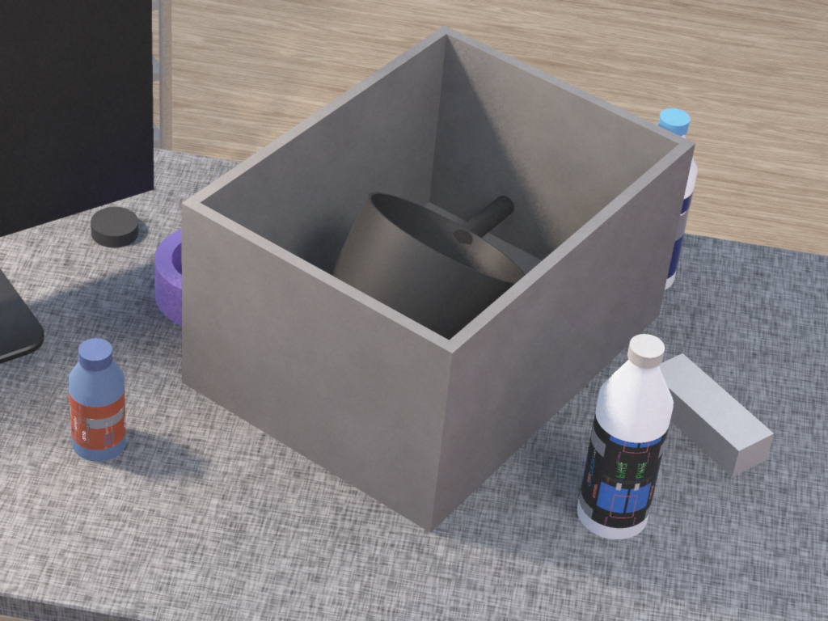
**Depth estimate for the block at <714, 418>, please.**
Depth: 1.87 metres.

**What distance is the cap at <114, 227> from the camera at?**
2.04 metres, roughly.

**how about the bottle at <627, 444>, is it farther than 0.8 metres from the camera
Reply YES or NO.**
YES.

